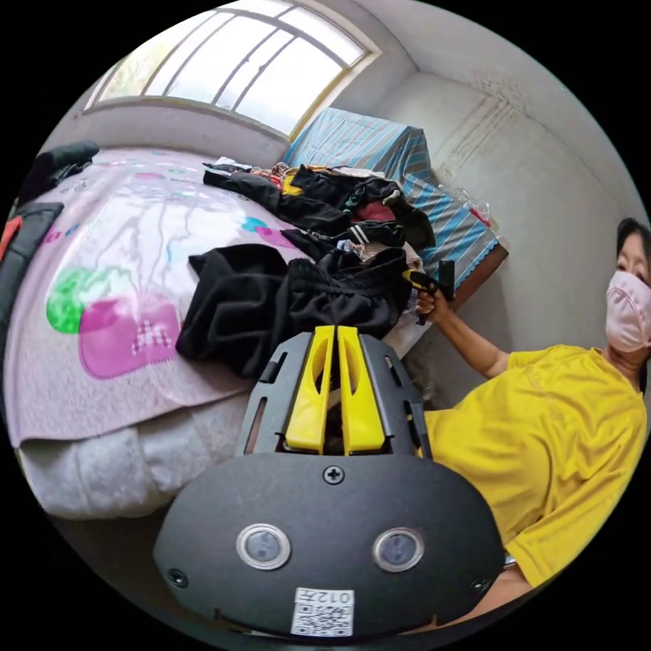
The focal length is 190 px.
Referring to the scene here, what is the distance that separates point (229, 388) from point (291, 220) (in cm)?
87.5

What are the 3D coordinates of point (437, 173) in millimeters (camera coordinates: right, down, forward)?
(1236, -1771, 1501)

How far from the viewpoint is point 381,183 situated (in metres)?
0.902

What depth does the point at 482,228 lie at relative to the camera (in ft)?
3.082

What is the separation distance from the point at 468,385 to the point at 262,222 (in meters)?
2.462

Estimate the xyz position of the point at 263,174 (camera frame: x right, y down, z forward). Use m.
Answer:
(-0.445, -1.081, 1.019)

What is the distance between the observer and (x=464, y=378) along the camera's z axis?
1.825 metres

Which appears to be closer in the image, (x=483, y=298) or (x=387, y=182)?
(x=387, y=182)

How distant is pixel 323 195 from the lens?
91.0cm

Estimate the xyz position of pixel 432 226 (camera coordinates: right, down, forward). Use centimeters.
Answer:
(76.7, -76.2, 114.5)

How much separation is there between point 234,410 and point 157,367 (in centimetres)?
10.6

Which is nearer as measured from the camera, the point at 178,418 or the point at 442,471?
the point at 442,471

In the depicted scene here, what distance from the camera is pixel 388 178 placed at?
1.213m

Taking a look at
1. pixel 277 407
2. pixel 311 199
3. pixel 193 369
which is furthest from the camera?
pixel 311 199

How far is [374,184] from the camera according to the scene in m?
0.890

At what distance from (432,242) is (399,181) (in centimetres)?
59.9

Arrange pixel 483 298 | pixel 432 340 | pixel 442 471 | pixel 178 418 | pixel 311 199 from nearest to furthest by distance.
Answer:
pixel 442 471 < pixel 178 418 < pixel 311 199 < pixel 483 298 < pixel 432 340

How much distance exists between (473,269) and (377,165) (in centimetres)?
112.0

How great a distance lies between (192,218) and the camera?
16.27 inches

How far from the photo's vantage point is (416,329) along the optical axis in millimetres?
801

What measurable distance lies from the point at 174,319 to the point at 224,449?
18.8cm

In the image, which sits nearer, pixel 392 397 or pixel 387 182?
pixel 392 397

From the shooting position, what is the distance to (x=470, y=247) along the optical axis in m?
1.027
